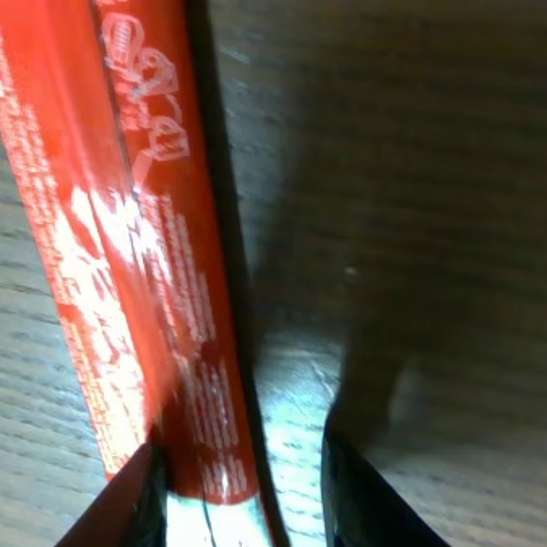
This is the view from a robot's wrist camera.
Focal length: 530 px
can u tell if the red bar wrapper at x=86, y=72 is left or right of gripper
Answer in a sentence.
In the photo, the red bar wrapper at x=86, y=72 is found to the left of the gripper.
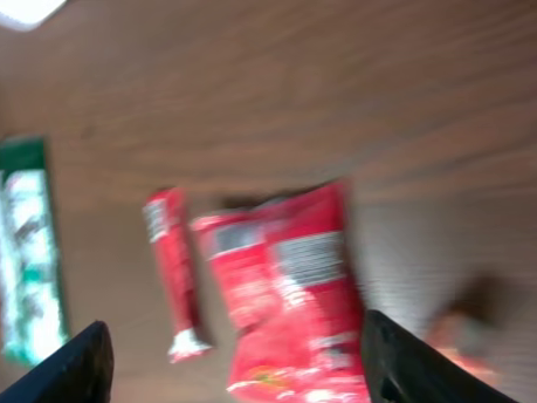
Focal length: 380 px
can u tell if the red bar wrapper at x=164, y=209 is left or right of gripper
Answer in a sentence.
In the photo, the red bar wrapper at x=164, y=209 is found to the left of the gripper.
